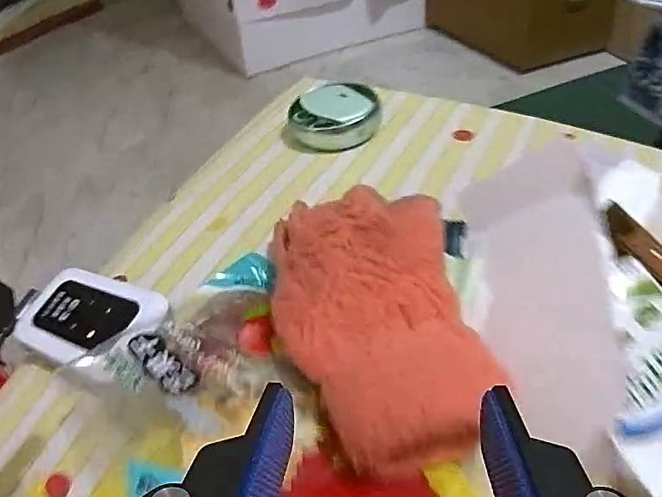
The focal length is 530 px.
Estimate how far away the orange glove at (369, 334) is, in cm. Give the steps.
True span ≈ 7.4 cm
Edges: (292, 365), (458, 299)
Span in the image = sqrt((458 - 292)^2 + (365 - 299)^2) = 179 px
Depth = focal length * true span / span in the image = 530 * 7.4 / 179 = 21.9 cm
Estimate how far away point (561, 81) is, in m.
1.329
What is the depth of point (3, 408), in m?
0.227
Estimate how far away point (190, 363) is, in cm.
21.1
